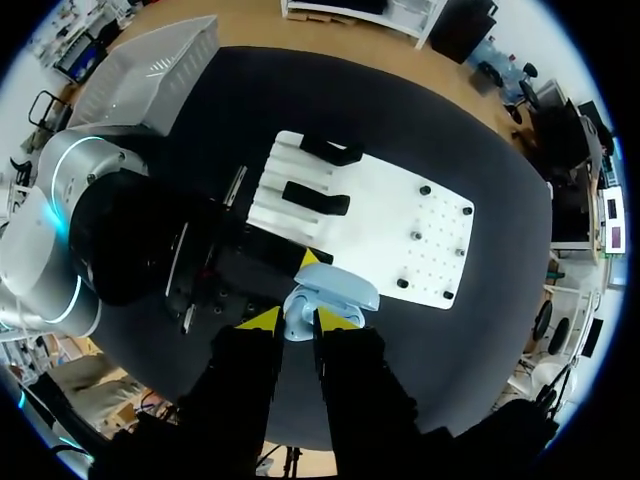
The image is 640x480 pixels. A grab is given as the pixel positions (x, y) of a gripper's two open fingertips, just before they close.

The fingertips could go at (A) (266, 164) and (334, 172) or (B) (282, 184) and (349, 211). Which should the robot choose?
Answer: B

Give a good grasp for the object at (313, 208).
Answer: [[312, 178], [316, 226]]

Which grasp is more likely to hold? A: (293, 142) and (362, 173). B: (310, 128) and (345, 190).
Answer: A

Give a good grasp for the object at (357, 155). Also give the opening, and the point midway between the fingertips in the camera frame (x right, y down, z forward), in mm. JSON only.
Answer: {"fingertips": [[325, 170], [333, 139]], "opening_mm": 42, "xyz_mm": [26, -92, 234]}

